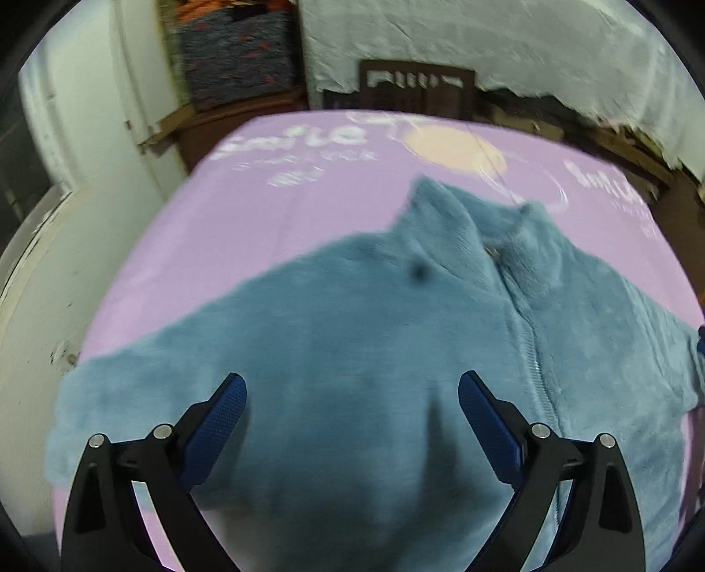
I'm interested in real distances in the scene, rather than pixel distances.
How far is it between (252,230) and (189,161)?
3.679 ft

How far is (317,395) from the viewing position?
133 millimetres

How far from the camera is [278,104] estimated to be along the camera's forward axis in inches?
30.27

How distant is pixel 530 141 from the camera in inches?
13.94

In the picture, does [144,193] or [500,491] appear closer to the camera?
[500,491]

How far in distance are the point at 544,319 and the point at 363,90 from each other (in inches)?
26.32

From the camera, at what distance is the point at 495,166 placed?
0.30 m

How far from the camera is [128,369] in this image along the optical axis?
14.3cm

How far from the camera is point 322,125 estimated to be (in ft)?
1.19

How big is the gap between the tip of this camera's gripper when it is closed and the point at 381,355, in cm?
2.1

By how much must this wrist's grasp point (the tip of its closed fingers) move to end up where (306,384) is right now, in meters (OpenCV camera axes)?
(-0.024, 0.010, 0.006)

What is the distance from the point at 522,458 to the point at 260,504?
0.12 metres

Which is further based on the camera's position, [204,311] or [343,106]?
[343,106]

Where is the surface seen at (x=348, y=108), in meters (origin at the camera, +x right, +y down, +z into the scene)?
(-0.020, -0.695, 0.806)

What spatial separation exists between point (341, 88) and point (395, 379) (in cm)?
94.9

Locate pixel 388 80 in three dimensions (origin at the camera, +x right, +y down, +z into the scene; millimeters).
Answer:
(102, -645, 601)

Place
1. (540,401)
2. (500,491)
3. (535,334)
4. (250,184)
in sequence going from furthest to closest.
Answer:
(250,184)
(535,334)
(540,401)
(500,491)

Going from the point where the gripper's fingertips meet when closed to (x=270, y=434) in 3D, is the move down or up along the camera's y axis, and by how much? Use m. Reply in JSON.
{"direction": "down", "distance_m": 0.034}

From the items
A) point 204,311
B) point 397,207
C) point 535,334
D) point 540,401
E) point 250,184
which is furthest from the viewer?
point 250,184

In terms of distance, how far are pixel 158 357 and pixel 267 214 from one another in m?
0.17

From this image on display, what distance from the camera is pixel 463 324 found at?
15.3 cm

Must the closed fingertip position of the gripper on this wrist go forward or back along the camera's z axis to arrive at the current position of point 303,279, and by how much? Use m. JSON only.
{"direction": "forward", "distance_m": 0.042}

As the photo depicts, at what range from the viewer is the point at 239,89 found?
2.642 ft

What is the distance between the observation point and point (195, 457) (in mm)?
61

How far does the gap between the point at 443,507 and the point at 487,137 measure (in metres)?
0.48

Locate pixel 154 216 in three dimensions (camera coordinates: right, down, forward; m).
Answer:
(-0.857, -0.354, 0.892)

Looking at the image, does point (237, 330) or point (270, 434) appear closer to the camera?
point (270, 434)
